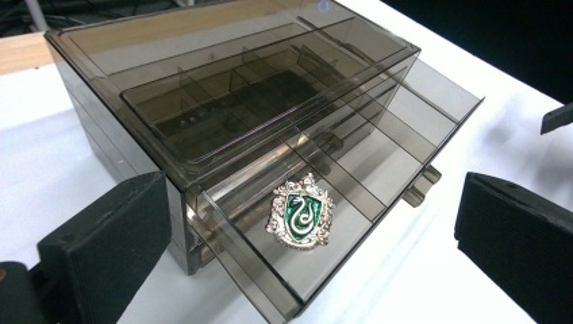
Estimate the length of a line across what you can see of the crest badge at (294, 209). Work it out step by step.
True size ~ 3.1 cm
Edge pixels: (272, 206), (331, 216)
Size in pixels = sqrt((331 - 272)**2 + (216 - 206)**2) = 60 px
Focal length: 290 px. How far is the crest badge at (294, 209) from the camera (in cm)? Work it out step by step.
Depth = focal length * true size / size in pixels = 290 * 3.1 / 60 = 15.0 cm
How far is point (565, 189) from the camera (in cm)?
34.8
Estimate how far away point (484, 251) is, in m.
0.079
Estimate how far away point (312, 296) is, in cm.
11.5
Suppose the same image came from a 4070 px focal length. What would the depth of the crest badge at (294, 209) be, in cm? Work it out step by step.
Depth = focal length * true size / size in pixels = 4070 * 3.1 / 60 = 210.3 cm
